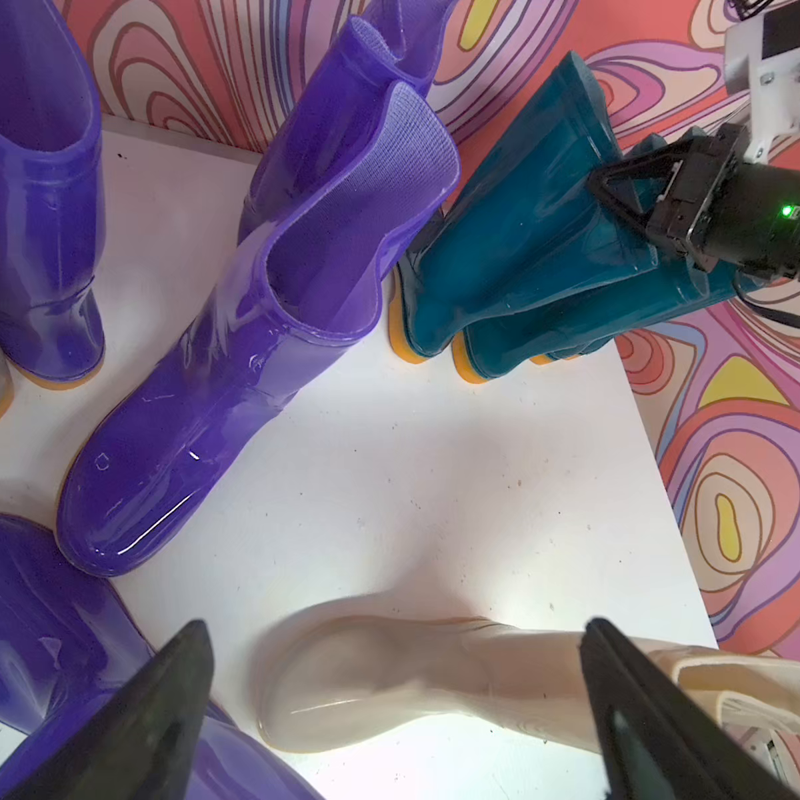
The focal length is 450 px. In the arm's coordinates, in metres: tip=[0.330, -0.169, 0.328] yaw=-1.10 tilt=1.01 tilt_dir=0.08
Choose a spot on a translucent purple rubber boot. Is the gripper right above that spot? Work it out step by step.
Translucent purple rubber boot: at (27, 198)
Spot straight below the gripper: (180, 623)
Gap right in the image ≈ -0.106 m
Gap up in the image ≈ 0.128 m
Image right, in the arm's axes = (cos(yaw), sin(yaw)) = (cos(-1.10), sin(-1.10)) = (0.454, -0.891)
Image up, in the arm's axes = (-sin(yaw), cos(yaw)) = (0.891, 0.454)
Move = gap right × image right + gap up × image up = -0.106 × (0.454, -0.891) + 0.128 × (0.891, 0.454) = (0.066, 0.153) m
Goal = tip + move = (0.330, -0.169) + (0.066, 0.153) = (0.396, -0.016) m
Length of the move = √(0.066² + 0.153²) = 0.167 m
Lined up (within 0.02 m)? 0.167 ≥ 0.02, so no
